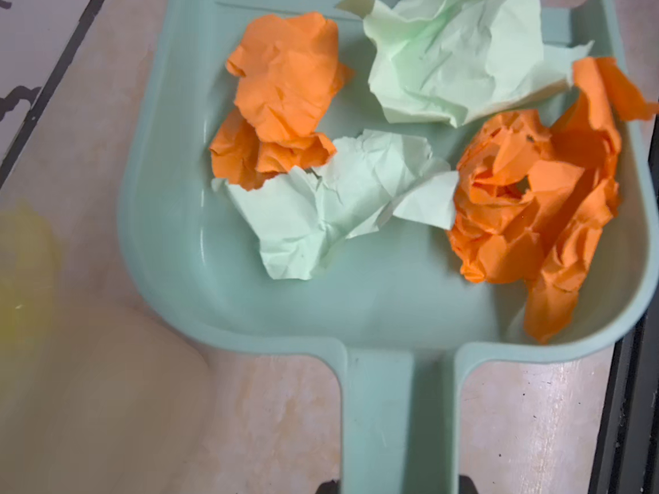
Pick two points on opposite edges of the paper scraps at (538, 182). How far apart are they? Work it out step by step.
Real size ≈ 5.0 cm
Edges: (468, 147), (611, 219)
Apparent size = √((611 - 468)² + (219 - 147)²) = 160 px
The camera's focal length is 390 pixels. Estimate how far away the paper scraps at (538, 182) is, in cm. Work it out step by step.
Distance from the camera = focal length × real size / apparent size = 390 × 5.0 / 160 = 12.2 cm
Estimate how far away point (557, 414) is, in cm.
37.7
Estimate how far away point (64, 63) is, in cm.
50.4
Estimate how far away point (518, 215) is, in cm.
12.6
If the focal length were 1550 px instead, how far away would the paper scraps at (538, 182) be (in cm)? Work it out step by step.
Distance from the camera = focal length × real size / apparent size = 1550 × 5.0 / 160 = 48.4 cm
